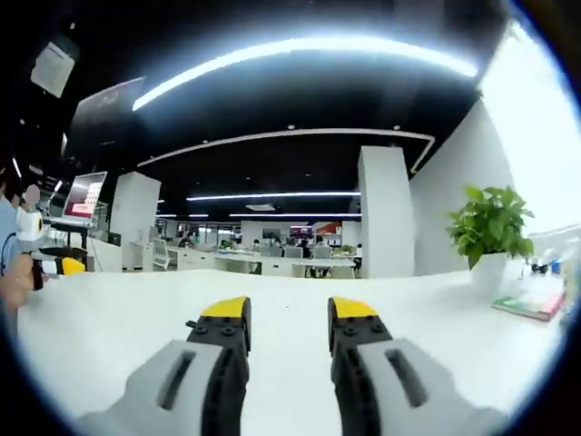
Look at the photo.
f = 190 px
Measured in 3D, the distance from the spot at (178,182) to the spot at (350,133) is 444 cm.
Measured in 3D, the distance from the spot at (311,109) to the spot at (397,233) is 204 cm.
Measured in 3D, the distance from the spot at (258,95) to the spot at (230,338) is 246 cm.
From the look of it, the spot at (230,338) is 7 cm from the camera.
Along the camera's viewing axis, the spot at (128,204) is 348 cm out.
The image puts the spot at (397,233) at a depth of 239 cm.
